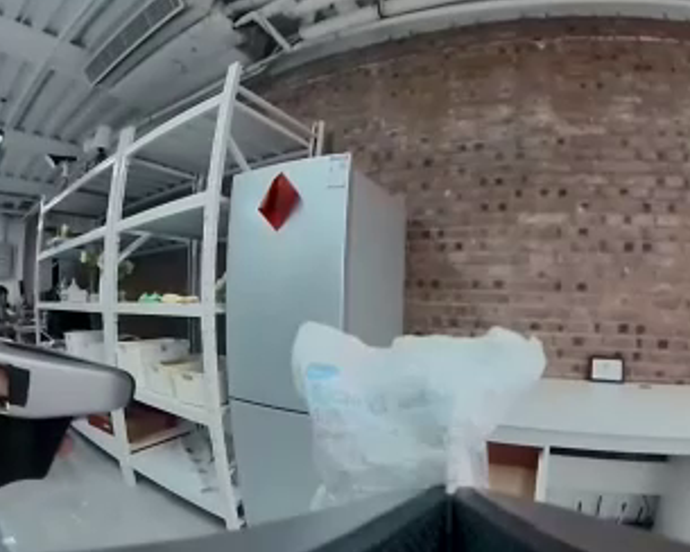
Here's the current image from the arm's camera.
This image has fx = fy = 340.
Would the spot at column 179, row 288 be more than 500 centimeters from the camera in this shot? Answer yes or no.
no
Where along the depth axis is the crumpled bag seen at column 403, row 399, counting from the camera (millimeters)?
117 millimeters, roughly.
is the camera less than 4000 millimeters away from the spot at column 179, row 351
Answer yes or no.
yes
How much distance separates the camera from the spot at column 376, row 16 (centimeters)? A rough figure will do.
I'd say 154 centimeters.
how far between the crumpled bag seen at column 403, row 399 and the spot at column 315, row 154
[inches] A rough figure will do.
My estimate is 71 inches.
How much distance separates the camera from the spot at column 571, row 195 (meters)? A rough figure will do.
I'd say 1.21 meters.
